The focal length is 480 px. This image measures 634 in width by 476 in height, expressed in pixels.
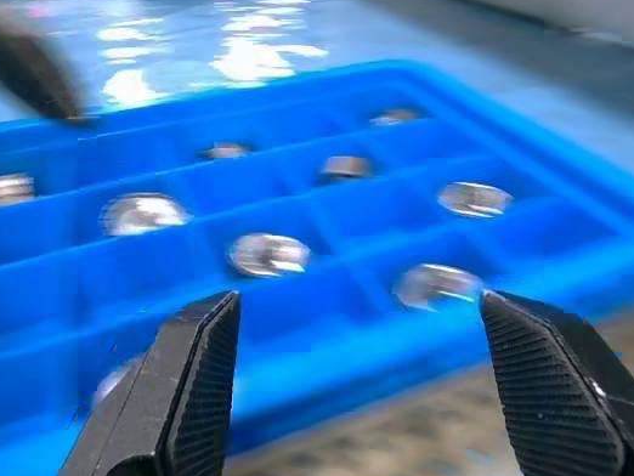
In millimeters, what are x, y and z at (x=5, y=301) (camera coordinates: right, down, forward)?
(-124, 25, 186)

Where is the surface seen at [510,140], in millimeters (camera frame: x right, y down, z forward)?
(102, -51, 257)

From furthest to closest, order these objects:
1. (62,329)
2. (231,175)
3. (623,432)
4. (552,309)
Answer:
(231,175), (62,329), (552,309), (623,432)

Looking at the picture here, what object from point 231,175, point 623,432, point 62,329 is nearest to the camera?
point 623,432

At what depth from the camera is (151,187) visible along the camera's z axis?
0.774ft

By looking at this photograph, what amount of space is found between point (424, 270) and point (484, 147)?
4.12 inches

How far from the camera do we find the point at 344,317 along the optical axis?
0.635 ft

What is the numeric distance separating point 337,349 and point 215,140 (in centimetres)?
18.7

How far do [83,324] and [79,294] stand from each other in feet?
0.042

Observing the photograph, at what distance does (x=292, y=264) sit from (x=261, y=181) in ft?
0.234

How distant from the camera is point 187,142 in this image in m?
0.279

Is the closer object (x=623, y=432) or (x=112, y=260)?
(x=623, y=432)

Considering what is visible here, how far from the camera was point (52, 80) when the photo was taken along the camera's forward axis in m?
0.150

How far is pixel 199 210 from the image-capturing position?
0.250m

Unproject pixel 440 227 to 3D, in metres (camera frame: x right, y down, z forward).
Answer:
(0.051, -0.004, 0.202)

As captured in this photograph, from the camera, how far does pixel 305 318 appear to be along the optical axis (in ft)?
0.619

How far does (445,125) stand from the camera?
0.935 feet

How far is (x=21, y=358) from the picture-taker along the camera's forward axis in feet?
0.492

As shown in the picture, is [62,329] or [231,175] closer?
[62,329]

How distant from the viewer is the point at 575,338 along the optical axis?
0.077 metres

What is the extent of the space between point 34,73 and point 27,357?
9.1 cm
